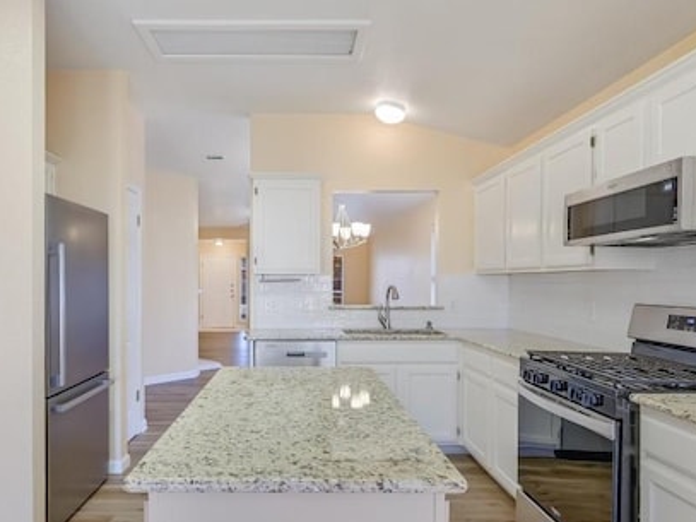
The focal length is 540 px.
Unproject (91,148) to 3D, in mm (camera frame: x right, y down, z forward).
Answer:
(-1651, -722, 3360)

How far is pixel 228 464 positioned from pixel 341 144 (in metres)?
3.57

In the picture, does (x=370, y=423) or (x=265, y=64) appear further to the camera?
(x=265, y=64)

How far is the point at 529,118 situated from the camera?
12.9 feet

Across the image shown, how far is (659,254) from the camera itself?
109 inches

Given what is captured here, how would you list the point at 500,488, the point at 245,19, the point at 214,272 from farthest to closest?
the point at 214,272 > the point at 500,488 > the point at 245,19

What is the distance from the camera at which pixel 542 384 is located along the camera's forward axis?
2.48m

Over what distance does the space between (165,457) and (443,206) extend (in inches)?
145

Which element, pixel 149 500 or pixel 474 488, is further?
pixel 474 488

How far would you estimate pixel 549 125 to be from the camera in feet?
13.2

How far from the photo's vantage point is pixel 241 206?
8.80m

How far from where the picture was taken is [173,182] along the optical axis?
6.40 meters

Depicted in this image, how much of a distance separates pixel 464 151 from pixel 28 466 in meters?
3.77

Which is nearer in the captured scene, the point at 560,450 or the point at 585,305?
the point at 560,450

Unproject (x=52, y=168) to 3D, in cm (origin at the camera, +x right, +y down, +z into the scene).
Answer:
(-188, -59, 329)

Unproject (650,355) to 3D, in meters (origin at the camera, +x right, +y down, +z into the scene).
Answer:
(1.43, 0.46, 2.73)

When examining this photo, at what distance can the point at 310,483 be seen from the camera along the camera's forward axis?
1094mm

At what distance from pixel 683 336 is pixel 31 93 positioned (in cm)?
302

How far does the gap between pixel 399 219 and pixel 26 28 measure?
3065 millimetres

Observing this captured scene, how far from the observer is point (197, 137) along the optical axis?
194 inches

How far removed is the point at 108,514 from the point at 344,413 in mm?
1925

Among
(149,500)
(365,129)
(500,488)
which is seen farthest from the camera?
(365,129)

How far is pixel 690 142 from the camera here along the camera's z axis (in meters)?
2.19
